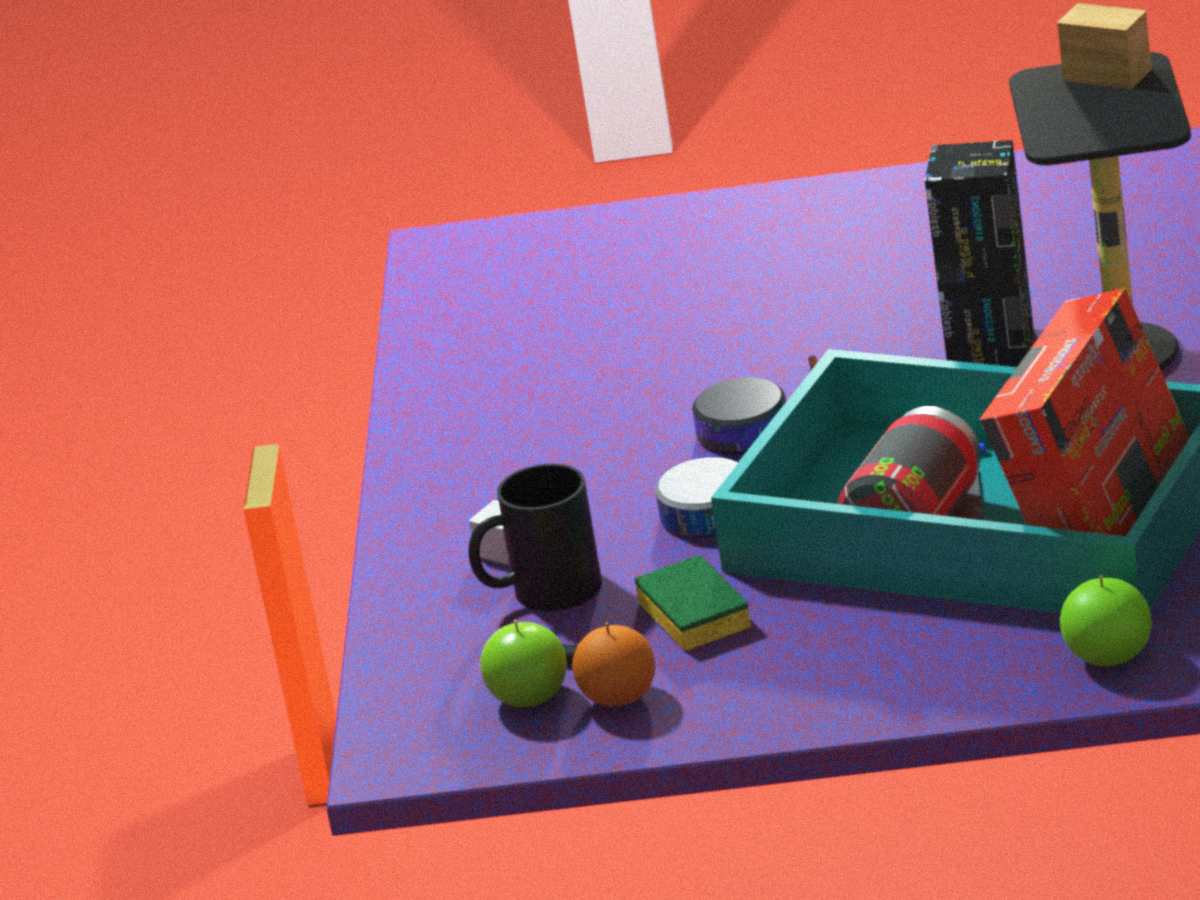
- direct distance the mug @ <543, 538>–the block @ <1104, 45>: 0.67 metres
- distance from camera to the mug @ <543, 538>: 3.71 metres
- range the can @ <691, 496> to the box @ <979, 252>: 0.37 metres
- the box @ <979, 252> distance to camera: 3.94 metres
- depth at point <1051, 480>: 3.59 metres
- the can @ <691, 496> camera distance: 3.81 metres
